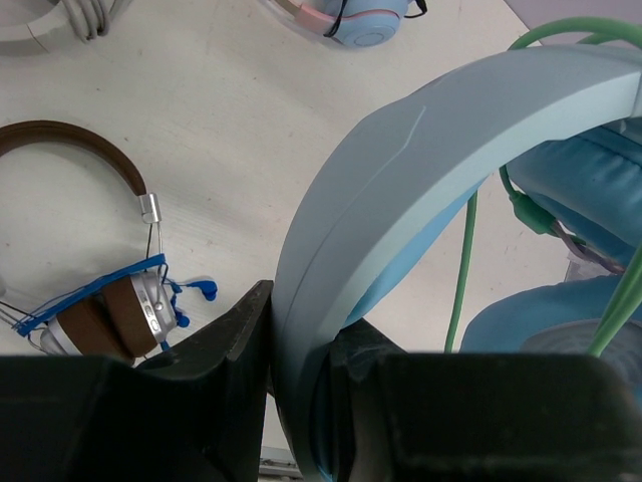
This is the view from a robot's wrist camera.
Q1. What is the distance between the camera and the point at column 498, row 336, in centimetres? Round it. Answer in JSON.
A1. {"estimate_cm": 18}

Q2. Depth of the point at column 539, row 97 from the viewer, in centimetres? Round it. Answer in JSON.
A2. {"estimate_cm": 8}

Q3. How much deeper does the point at column 335, row 77 sit in the image than the point at column 541, row 103, in centimetres? Round it. Answer in JSON.
A3. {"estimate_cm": 39}

Q4. Estimate the camera's range to the point at column 424, row 79. (Unit: centimetres) Round it. Answer in JSON.
A4. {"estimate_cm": 53}

